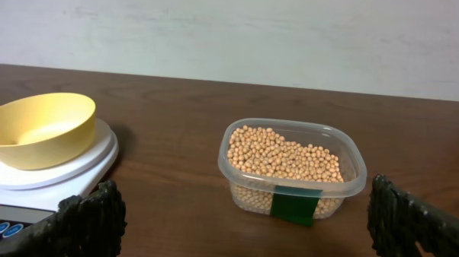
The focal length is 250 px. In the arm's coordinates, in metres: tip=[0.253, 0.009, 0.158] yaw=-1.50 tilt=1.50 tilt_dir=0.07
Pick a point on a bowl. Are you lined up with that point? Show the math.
Bowl: pixel (42, 128)
Where the gripper would land if lowered vertically: below the picture
Error right in the picture ≈ -0.264 m
Error up in the picture ≈ 0.213 m
Picture right, in the arm's axes = (cos(yaw), sin(yaw)) = (cos(-1.50), sin(-1.50)) = (0.071, -0.997)
Picture up, in the arm's axes = (-sin(yaw), cos(yaw)) = (0.997, 0.071)
Move = error right × picture right + error up × picture up = -0.264 × (0.071, -0.997) + 0.213 × (0.997, 0.071) = (0.194, 0.278) m
Goal = tip + move = (0.253, 0.009) + (0.194, 0.278) = (0.447, 0.287) m
Distance to move = √(0.194² + 0.278²) = 0.339 m
Lined up (within 0.02 m)? 0.339 ≥ 0.02, so no
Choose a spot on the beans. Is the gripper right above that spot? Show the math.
Beans: pixel (284, 153)
Where the gripper would land if lowered vertically: below the picture
Error right in the picture ≈ 0.055 m
Error up in the picture ≈ 0.176 m
Picture right, in the arm's axes = (cos(yaw), sin(yaw)) = (cos(-1.50), sin(-1.50)) = (0.071, -0.997)
Picture up, in the arm's axes = (-sin(yaw), cos(yaw)) = (0.997, 0.071)
Move = error right × picture right + error up × picture up = 0.055 × (0.071, -0.997) + 0.176 × (0.997, 0.071) = (0.179, -0.042) m
Goal = tip + move = (0.253, 0.009) + (0.179, -0.042) = (0.432, -0.033) m
Distance to move = √(0.179² + (-0.042)²) = 0.184 m
Lined up (within 0.02 m)? 0.184 ≥ 0.02, so no
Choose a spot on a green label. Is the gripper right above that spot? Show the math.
Green label: pixel (295, 205)
Where the gripper would land if lowered vertically: below the picture
Error right in the picture ≈ 0.062 m
Error up in the picture ≈ 0.120 m
Picture right, in the arm's axes = (cos(yaw), sin(yaw)) = (cos(-1.50), sin(-1.50)) = (0.071, -0.997)
Picture up, in the arm's axes = (-sin(yaw), cos(yaw)) = (0.997, 0.071)
Move = error right × picture right + error up × picture up = 0.062 × (0.071, -0.997) + 0.120 × (0.997, 0.071) = (0.124, -0.053) m
Goal = tip + move = (0.253, 0.009) + (0.124, -0.053) = (0.377, -0.044) m
Distance to move = √(0.124² + (-0.053)²) = 0.135 m
Lined up (within 0.02 m)? 0.135 ≥ 0.02, so no
